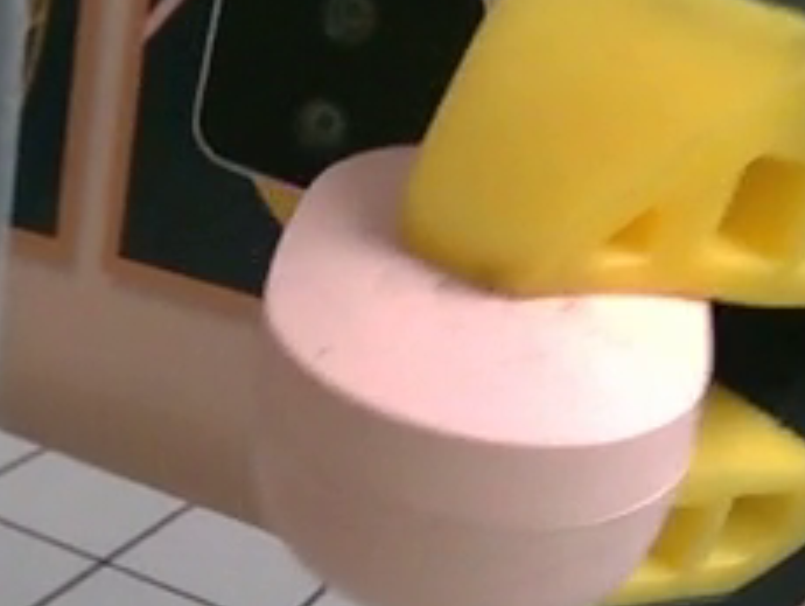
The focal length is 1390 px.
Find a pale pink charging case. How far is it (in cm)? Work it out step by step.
Pixel: (474, 450)
Opposite edges: (268, 314), (661, 521)
Size in pixels = √((661 - 268)² + (521 - 314)²) = 444 px
Physical size ≈ 3.8 cm
Depth = focal length · physical size / size in pixels = 1390 · 3.8 / 444 = 11.9 cm
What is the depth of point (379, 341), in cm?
11.4
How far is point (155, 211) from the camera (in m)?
0.81
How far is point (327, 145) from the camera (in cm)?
21.8
